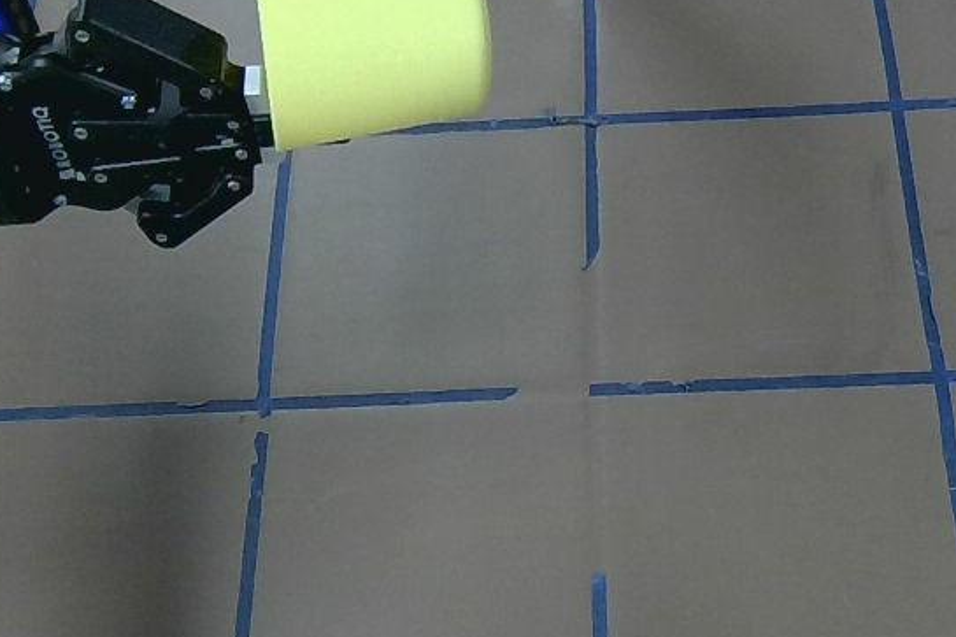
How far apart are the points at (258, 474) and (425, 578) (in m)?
0.145
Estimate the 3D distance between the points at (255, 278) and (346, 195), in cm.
9.7
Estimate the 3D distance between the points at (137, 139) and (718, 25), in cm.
64.1
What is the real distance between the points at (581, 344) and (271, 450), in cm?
23.6
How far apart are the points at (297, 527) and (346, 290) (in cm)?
19.1
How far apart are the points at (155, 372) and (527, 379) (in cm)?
27.7
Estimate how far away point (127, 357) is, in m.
0.914
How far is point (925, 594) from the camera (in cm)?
80.8
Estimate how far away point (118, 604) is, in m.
0.835
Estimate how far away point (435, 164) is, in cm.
97.5
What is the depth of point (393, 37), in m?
0.449
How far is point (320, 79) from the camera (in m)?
0.446
